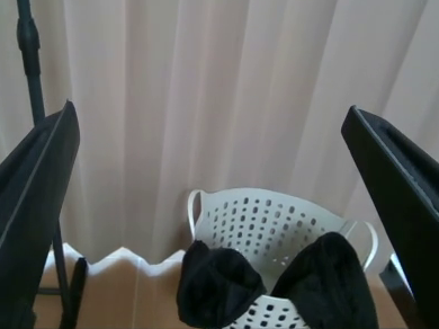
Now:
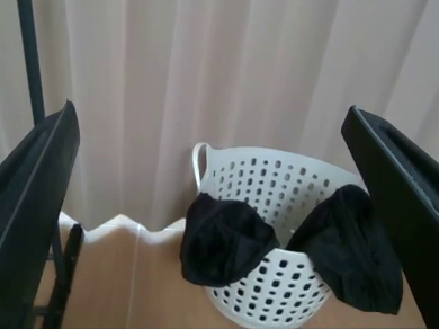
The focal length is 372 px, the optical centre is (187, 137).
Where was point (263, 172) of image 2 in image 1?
[255, 210]
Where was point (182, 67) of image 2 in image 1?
[178, 121]
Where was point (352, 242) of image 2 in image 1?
[332, 290]
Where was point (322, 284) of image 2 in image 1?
[306, 324]
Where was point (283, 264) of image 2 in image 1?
[269, 308]
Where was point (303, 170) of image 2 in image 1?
[292, 209]
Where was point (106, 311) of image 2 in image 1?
out of view
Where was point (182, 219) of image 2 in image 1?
[181, 251]
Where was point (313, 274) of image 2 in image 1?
[297, 316]
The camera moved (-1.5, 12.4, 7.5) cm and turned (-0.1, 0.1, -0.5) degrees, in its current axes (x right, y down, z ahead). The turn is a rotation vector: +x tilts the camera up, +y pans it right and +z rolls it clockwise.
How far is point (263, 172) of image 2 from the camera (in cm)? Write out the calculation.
Match in image 1: (255, 210)
Lens distortion: small
With the camera's turn undone = (255, 210) rotated by (0.1, -0.1, 0.5) degrees = (254, 210)
Parallax in y = 210 − 172 = 38 px
Pixels from centre = 210 − 137 = 73 px
Depth = (focal length × move down − pixels from centre × move ahead) / parallax = (372 × 12.4 − 73 × 7.5) / 38 = (4612.8 − 547.5) / 38 = 4065.3 / 38 = 107.0 cm
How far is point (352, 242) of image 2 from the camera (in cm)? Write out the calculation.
Match in image 1: (332, 290)
Lens distortion: small
With the camera's turn undone = (332, 290) rotated by (0.1, -0.1, 0.5) degrees = (330, 290)
Parallax in y = 290 − 242 = 48 px
Pixels from centre = 290 − 137 = 153 px
Depth = (focal length × move down − pixels from centre × move ahead) / parallax = (372 × 12.4 − 153 × 7.5) / 48 = (4612.8 − 1147.5) / 48 = 3465.3 / 48 = 72.2 cm
